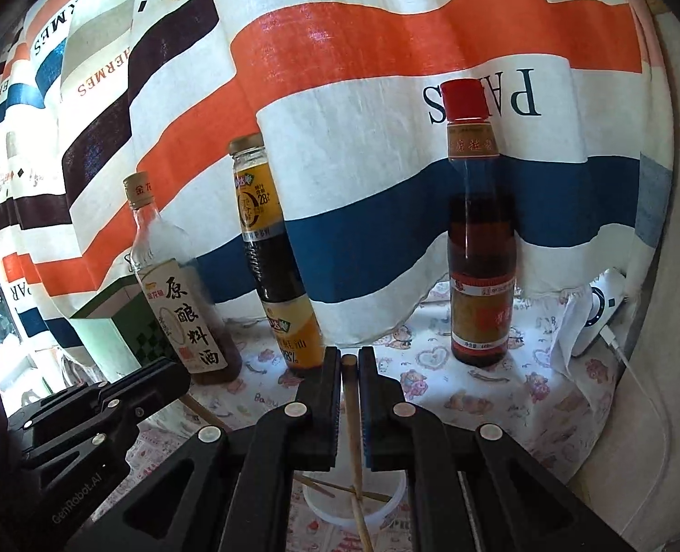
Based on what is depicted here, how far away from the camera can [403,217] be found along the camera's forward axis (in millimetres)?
194

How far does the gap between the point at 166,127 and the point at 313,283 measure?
221mm

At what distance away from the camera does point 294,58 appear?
0.13m

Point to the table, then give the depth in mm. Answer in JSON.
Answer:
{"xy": [486, 386], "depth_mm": 218}

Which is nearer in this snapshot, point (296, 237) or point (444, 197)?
point (296, 237)

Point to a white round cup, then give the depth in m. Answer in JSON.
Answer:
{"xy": [328, 510], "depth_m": 0.182}

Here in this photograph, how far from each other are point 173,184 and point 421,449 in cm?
30.9

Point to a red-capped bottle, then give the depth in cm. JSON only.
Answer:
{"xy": [479, 231], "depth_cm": 20.1}

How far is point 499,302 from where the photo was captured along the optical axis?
0.21m

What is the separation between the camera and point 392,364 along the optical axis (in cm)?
27.7

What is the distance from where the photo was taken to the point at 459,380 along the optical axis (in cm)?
23.4

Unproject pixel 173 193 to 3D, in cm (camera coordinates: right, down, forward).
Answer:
(-17.9, -9.0, 25.4)

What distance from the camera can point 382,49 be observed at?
0.494 feet

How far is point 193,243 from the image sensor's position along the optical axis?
0.28 metres

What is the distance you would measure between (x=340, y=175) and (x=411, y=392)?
0.20 metres

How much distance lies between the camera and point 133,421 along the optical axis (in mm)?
89

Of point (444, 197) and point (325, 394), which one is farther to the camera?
point (444, 197)

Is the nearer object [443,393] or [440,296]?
[443,393]

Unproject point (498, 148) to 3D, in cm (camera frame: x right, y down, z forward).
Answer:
(12.1, -9.9, 17.4)

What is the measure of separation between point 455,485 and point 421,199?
0.635 feet
